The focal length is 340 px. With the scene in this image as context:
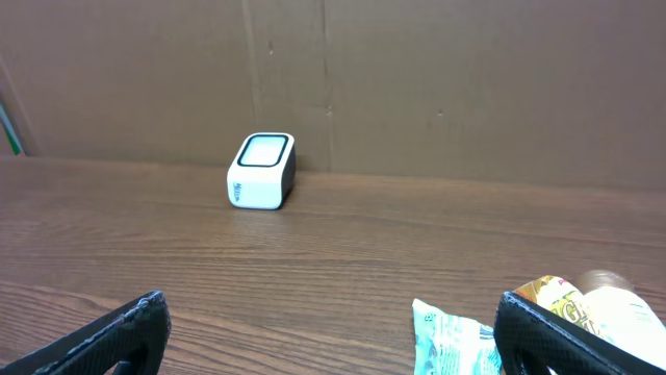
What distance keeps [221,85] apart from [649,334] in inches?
26.40

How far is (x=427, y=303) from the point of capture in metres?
0.340

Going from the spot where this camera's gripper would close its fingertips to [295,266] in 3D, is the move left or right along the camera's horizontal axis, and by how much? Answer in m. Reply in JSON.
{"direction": "left", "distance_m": 0.041}

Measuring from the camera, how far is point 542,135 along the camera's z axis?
0.543 m

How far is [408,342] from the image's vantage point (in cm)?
30.0

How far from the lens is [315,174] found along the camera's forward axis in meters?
0.651

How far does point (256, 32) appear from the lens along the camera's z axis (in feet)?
1.932

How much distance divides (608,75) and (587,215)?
0.677 ft

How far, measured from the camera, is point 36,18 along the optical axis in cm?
69.4

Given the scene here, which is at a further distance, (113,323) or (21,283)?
(21,283)

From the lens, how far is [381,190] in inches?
22.71

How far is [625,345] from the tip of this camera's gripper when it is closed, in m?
0.267

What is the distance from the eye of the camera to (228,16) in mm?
589

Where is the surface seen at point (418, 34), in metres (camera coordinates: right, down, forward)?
(0.139, -0.237, 0.526)

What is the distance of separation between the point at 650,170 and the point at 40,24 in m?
1.164

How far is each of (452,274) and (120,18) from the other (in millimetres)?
737

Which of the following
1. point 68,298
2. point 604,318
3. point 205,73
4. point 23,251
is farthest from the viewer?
point 205,73

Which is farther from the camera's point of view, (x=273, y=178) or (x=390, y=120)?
(x=390, y=120)

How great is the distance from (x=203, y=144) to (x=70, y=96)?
341 millimetres

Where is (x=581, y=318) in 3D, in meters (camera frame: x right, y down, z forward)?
(0.186, 0.098, 0.247)

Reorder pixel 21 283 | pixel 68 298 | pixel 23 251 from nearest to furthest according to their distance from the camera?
pixel 68 298 → pixel 21 283 → pixel 23 251

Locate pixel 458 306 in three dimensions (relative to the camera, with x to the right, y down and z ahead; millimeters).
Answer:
(128, 120, 334)

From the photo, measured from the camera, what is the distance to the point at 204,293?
369 mm

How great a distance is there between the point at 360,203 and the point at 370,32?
27.5cm

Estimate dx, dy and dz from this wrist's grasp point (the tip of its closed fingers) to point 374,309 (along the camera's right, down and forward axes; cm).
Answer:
(4.4, 8.9, 24.1)

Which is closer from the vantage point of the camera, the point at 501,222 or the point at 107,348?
the point at 107,348

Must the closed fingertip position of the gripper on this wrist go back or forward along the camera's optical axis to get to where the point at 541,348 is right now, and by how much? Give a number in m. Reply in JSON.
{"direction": "back", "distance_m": 0.020}
